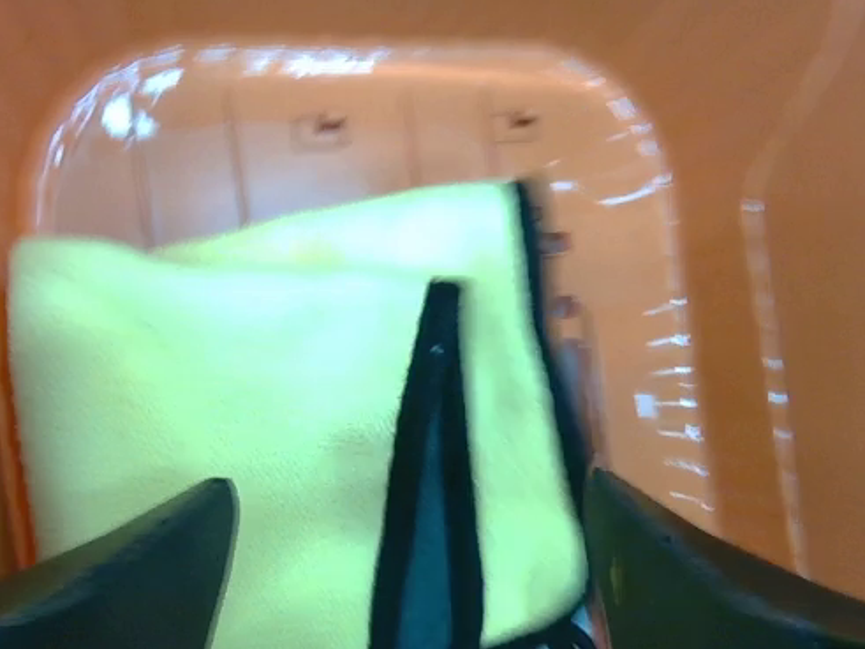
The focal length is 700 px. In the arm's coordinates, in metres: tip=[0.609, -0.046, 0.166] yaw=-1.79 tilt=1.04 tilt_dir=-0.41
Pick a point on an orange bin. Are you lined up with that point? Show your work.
Orange bin: pixel (756, 147)
Going straight down, the gripper lands at: (351, 491)
Error right in the picture ≈ 0.136 m
Error up in the picture ≈ 0.116 m
Picture right, in the arm's axes = (cos(yaw), sin(yaw)) = (cos(-1.79), sin(-1.79)) = (-0.217, -0.976)
Picture up, in the arm's axes = (-sin(yaw), cos(yaw)) = (0.976, -0.217)
Move = error right * picture right + error up * picture up = 0.136 * (-0.217, -0.976) + 0.116 * (0.976, -0.217) = (0.084, -0.158) m
New position = tip + move = (0.609, -0.046) + (0.084, -0.158) = (0.693, -0.204) m
Distance to move = sqrt(0.084^2 + (-0.158)^2) = 0.179 m
Lined up (within 0.02 m)? 0.179 >= 0.02, so no
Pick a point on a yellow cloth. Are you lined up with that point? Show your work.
Yellow cloth: pixel (166, 376)
Going straight down, the gripper lands at: (351, 491)
Error right in the picture ≈ -0.053 m
Error up in the picture ≈ 0.031 m
Picture right, in the arm's axes = (cos(yaw), sin(yaw)) = (cos(-1.79), sin(-1.79)) = (-0.217, -0.976)
Picture up, in the arm's axes = (-sin(yaw), cos(yaw)) = (0.976, -0.217)
Move = error right * picture right + error up * picture up = -0.053 * (-0.217, -0.976) + 0.031 * (0.976, -0.217) = (0.042, 0.045) m
New position = tip + move = (0.609, -0.046) + (0.042, 0.045) = (0.651, -0.001) m
Distance to move = sqrt(0.042^2 + 0.045^2) = 0.062 m
Lined up (within 0.02 m)? 0.062 >= 0.02, so no
